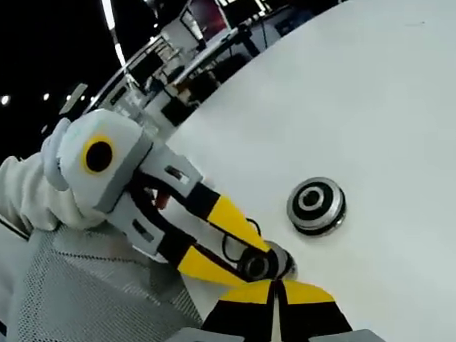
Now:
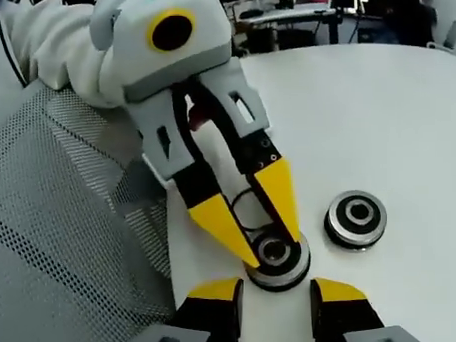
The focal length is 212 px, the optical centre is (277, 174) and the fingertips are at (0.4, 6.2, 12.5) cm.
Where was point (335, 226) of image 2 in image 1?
[298, 221]
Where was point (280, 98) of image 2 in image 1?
[224, 138]
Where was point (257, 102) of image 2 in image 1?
[186, 164]
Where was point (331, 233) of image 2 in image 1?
[299, 228]
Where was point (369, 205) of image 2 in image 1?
[319, 188]
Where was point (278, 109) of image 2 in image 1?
[224, 147]
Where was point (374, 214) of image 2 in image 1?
[325, 194]
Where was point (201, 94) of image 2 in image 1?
[148, 180]
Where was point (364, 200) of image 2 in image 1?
[313, 186]
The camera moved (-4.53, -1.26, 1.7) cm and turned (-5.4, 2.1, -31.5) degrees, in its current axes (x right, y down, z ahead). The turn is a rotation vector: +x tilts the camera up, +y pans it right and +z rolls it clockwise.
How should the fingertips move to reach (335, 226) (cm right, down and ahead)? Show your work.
Same point in image 1: (298, 221)
Lens distortion: small
Corrected for the turn = (298, 221) rotated by (5.4, -2.1, 31.5) degrees = (268, 203)
Shift in x = 268 - 335 = -67 px
Pixels from centre = 268 - 277 = -9 px
Depth = (focal length * move right - pixels from centre * move ahead) / shift = (212 * (-4.53) - (-9) * 1.7) / (-67) = (-960.36 - (-15.3)) / (-67) = -945.06 / (-67) = 14.1 cm
Right of the camera: about 4.1 cm
Down from the camera: about 3.6 cm
Offset = (right, down, depth) - fingertips = (4.1, 3.6, 14.1) - (0.4, 6.2, 12.5) = (3.7, -2.6, 1.6) cm
Between the fingers? no
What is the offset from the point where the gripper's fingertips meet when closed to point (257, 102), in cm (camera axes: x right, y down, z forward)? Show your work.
Same point in image 1: (186, 164)
Lens distortion: too large to triangulate
Depth by eye: about 13.1 cm
Right of the camera: about -1.3 cm
Down from the camera: about -4.7 cm
Offset = (right, down, depth) - fingertips = (-1.3, -4.7, 13.1) - (0.4, 6.2, 12.5) = (-1.7, -10.9, 0.6) cm
Between the fingers? no
